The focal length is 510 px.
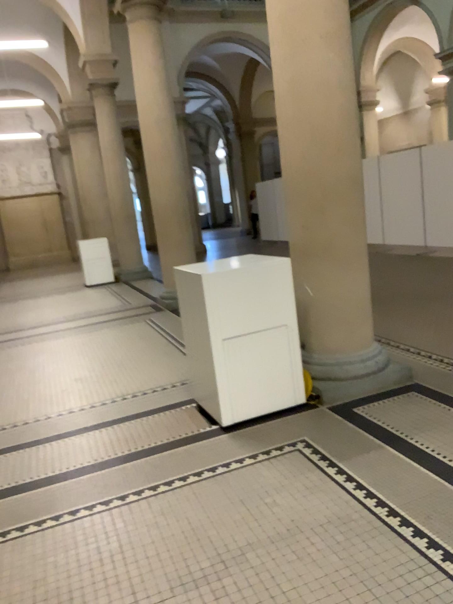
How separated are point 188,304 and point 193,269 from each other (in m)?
0.25

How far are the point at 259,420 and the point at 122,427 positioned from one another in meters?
0.92

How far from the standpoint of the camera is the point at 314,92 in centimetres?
316

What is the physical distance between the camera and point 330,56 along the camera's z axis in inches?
123

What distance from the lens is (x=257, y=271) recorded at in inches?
124

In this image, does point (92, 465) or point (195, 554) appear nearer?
point (195, 554)

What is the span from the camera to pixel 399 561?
6.18ft

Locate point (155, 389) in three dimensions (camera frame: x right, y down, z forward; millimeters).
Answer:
(-570, 708, 4039)

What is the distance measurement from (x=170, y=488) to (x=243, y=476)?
373mm

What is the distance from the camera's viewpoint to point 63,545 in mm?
2234

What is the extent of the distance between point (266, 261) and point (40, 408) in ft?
7.04

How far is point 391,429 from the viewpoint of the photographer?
9.41 ft

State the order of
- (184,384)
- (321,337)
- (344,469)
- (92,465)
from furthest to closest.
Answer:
(184,384) > (321,337) > (92,465) > (344,469)

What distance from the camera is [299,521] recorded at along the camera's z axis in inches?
85.7

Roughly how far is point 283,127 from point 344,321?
4.39 feet

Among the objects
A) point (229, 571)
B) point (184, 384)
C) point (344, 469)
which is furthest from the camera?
point (184, 384)

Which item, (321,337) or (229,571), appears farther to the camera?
(321,337)

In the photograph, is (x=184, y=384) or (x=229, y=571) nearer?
(x=229, y=571)

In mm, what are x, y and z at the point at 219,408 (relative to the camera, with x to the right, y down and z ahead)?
(-50, 676, 3184)

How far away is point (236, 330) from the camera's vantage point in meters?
3.12

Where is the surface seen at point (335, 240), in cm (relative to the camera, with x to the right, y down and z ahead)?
(71, -39, 333)

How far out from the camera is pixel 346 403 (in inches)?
131

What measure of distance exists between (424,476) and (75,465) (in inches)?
74.7
